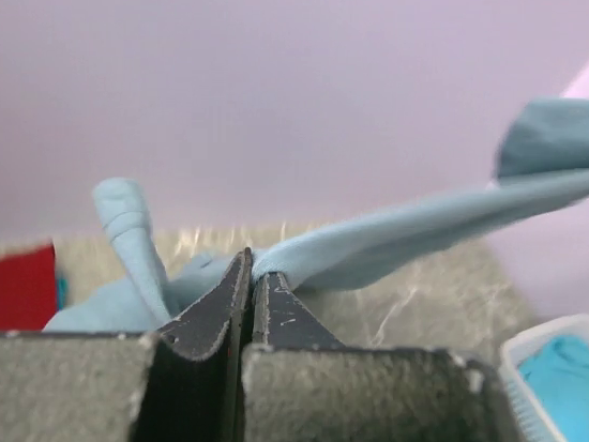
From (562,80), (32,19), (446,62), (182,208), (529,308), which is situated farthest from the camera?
(529,308)

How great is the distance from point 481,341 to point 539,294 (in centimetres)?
20.0

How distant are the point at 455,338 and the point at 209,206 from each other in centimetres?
53.7

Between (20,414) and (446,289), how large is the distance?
0.946m

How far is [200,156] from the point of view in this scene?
0.695m

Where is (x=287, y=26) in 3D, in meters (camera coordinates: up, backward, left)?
(0.270, -0.574, 0.010)

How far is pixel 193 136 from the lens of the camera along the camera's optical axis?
659 mm

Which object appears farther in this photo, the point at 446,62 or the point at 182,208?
the point at 182,208

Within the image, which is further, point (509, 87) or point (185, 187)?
point (509, 87)

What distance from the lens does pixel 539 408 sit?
2.092 feet

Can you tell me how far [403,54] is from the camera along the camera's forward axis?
0.667m

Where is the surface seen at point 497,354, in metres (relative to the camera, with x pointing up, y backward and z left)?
(-0.258, -0.825, -0.391)

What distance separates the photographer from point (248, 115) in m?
0.663

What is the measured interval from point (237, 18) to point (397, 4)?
23.6 cm

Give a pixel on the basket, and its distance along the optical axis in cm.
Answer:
(533, 345), 75.3 cm

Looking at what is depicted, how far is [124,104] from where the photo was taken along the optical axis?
0.582 metres

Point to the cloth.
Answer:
[417,231]

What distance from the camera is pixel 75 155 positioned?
61.9cm

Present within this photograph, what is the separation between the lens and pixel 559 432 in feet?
2.041
